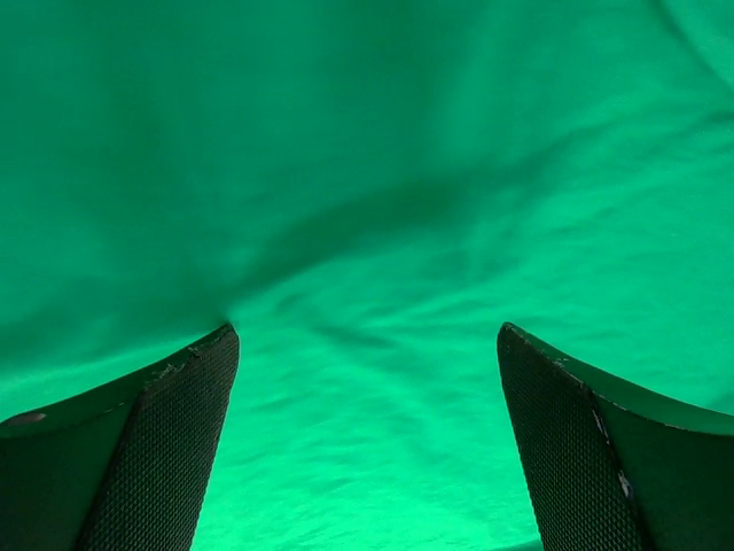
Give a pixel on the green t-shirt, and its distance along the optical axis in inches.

(379, 172), 5.2 in

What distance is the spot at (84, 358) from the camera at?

5.9 in

